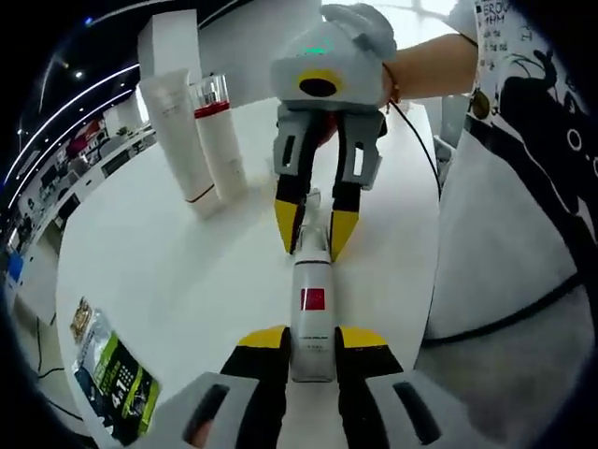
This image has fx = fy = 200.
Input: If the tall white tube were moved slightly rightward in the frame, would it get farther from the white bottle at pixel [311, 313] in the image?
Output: No.
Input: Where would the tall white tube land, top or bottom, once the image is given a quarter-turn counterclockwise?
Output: Bottom.
